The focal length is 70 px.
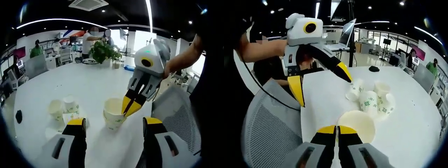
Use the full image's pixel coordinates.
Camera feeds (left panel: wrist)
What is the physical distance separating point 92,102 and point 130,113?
0.783 ft

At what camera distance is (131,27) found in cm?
437.4

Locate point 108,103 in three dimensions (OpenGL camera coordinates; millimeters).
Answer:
(-16, -60, -216)

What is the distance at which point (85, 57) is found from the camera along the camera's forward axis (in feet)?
4.667

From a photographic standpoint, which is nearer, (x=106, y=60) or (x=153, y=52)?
(x=153, y=52)

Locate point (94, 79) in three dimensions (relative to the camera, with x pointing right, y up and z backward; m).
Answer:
(-0.154, 0.029, -0.570)

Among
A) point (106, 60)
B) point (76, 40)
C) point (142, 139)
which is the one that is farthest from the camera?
point (76, 40)

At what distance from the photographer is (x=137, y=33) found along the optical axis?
4.435m

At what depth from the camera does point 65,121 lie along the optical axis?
17.0cm

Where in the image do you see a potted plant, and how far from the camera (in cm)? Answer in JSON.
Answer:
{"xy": [102, 53], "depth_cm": 72.7}

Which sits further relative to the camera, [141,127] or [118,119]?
[141,127]

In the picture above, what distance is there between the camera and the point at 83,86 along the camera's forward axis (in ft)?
1.570

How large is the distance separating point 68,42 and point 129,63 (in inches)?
202.30

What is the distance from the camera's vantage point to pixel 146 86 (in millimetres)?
182

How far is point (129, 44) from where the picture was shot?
5.049 metres

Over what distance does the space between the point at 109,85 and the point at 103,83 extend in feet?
0.154

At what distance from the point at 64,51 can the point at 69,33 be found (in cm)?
338.3

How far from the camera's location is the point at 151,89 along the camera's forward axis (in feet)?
0.537
